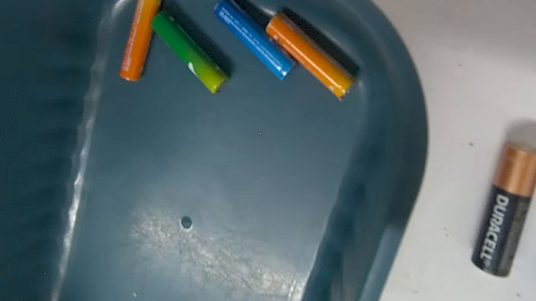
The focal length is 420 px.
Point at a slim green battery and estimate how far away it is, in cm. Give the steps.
Location: (168, 29)
Opposite edges: (155, 16), (221, 86)
Span in the image = √((221 - 155)² + (86 - 16)²) = 96 px
Actual span ≈ 4.3 cm
Depth = focal length · actual span / span in the image = 420 · 4.3 / 96 = 18.8 cm
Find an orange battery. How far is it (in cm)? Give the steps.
Location: (283, 29)
Opposite edges: (270, 20), (349, 89)
Span in the image = √((349 - 270)² + (89 - 20)²) = 105 px
Actual span ≈ 4.2 cm
Depth = focal length · actual span / span in the image = 420 · 4.2 / 105 = 16.8 cm
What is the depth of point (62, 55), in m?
0.197
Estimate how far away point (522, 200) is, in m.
0.156
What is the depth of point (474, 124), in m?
0.169
